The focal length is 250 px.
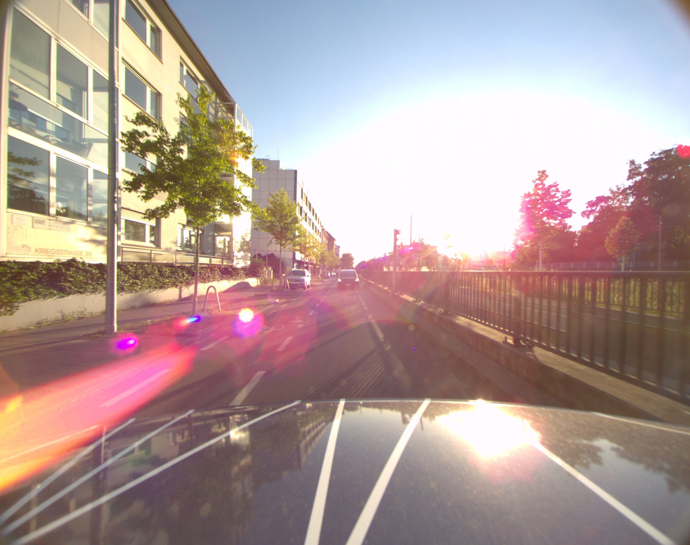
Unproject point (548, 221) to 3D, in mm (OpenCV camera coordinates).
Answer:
(9552, -2402, 11933)

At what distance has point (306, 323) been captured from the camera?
26.1ft

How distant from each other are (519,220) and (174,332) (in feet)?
47.9

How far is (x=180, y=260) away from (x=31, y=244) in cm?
551

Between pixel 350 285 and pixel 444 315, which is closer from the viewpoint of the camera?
pixel 444 315

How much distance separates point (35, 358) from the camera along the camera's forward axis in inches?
169

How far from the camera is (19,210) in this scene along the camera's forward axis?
24.2 feet

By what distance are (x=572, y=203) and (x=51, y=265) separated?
762 inches

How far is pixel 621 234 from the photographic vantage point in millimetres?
21356

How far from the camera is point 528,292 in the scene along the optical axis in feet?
10.4

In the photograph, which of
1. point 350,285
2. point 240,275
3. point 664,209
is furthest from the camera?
point 664,209

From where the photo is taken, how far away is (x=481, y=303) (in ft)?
14.2

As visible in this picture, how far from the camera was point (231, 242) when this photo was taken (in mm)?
16958

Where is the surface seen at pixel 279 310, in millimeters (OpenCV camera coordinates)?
(-2755, 1614, 10477)

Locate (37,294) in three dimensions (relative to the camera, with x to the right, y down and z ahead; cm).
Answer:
(-724, 51, 584)

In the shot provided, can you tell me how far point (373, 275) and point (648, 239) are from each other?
44.2 metres

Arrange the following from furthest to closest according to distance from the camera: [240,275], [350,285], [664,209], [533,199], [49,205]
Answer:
[664,209]
[350,285]
[240,275]
[533,199]
[49,205]

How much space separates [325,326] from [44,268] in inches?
296

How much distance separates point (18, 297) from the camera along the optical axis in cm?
541

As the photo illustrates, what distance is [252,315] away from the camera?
9396 mm

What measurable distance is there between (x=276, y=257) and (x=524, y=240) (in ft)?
108

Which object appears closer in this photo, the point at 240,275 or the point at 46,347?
the point at 46,347

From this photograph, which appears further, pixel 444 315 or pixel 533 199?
pixel 533 199
